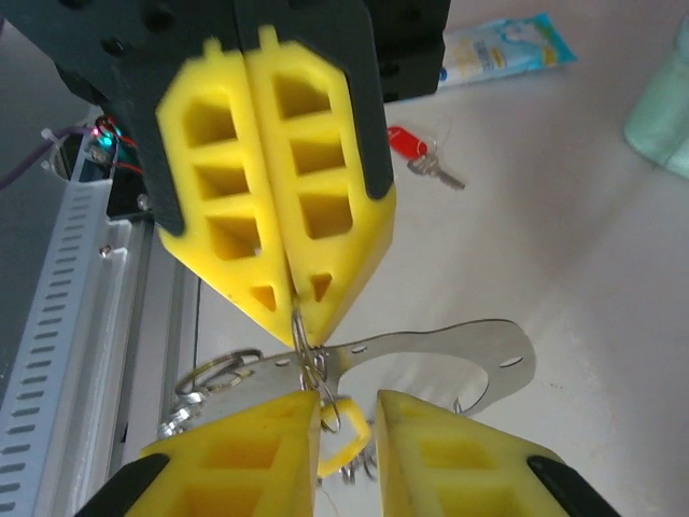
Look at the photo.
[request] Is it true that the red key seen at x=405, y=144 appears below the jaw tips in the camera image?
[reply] no
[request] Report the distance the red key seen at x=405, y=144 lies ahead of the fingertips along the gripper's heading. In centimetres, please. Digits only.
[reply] 30.9
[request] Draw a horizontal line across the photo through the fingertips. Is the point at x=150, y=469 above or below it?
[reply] below
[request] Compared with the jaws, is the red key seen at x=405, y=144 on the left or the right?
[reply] right
